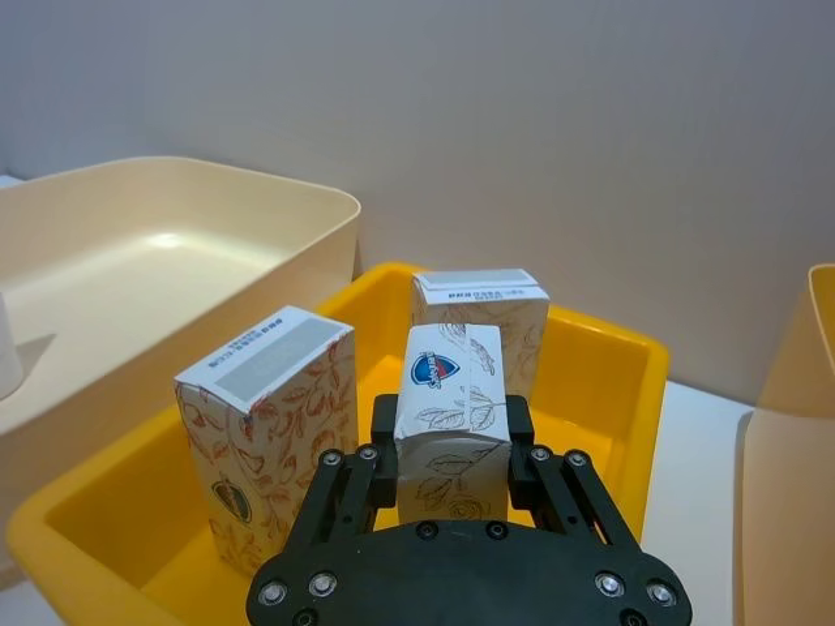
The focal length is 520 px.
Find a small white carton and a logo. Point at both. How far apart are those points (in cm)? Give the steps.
Small white carton: at (450, 427), depth ≈ 15.0 cm
Logo: at (431, 368), depth ≈ 16.6 cm
Difference in the image plane ≈ 1.6 cm
Depth difference = 16.6 - 15.0 = 1.6 cm
Straight-line distance = sqrt(difference in the image plane^2 + depth difference^2) = sqrt(1.6^2 + 1.6^2) = 2.3 cm
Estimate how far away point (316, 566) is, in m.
0.113
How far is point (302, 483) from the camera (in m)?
0.201
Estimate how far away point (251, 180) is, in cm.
45.3
